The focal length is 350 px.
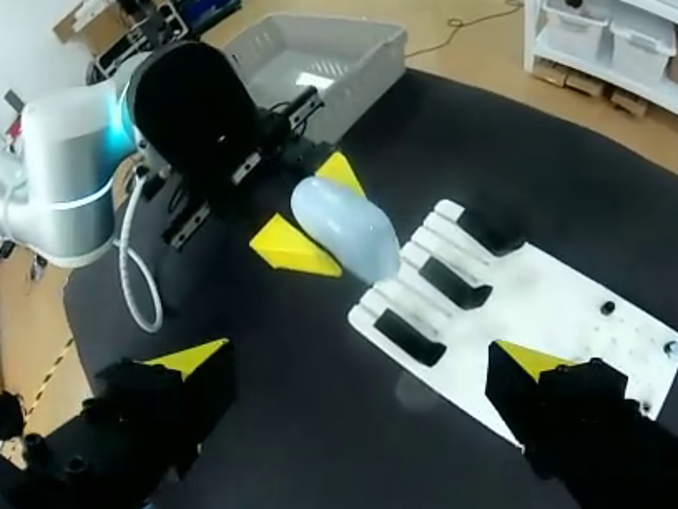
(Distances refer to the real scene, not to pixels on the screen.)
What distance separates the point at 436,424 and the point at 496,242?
0.545 ft

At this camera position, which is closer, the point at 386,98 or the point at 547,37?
the point at 386,98

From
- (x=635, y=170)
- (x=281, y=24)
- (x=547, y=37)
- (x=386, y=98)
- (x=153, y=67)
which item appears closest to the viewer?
(x=153, y=67)

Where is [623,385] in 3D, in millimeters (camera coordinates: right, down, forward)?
(65, 33, 58)

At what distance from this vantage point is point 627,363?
21.5 cm

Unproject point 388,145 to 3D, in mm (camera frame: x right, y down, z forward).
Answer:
(59, -132, 411)

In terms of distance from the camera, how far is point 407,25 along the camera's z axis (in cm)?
182.4

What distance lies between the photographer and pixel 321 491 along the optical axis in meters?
0.263

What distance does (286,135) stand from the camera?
212 mm

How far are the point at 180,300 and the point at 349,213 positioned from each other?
34.7 centimetres

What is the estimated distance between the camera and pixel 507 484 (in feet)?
0.710

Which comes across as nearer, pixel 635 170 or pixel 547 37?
pixel 635 170

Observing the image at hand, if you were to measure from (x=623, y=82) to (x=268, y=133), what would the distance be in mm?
1593

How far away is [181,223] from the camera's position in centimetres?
20.2

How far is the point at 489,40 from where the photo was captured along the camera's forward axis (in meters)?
1.550

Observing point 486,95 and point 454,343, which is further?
point 486,95

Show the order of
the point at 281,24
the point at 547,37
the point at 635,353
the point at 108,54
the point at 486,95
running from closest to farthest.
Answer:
the point at 635,353 → the point at 486,95 → the point at 281,24 → the point at 547,37 → the point at 108,54

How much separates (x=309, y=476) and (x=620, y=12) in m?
1.803

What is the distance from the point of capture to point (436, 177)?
36.9 cm

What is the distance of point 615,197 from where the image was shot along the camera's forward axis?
28.3cm

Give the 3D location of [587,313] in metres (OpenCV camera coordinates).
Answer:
(0.213, 0.057, 0.248)

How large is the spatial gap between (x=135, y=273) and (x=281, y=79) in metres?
0.409

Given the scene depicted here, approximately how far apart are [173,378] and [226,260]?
347 millimetres
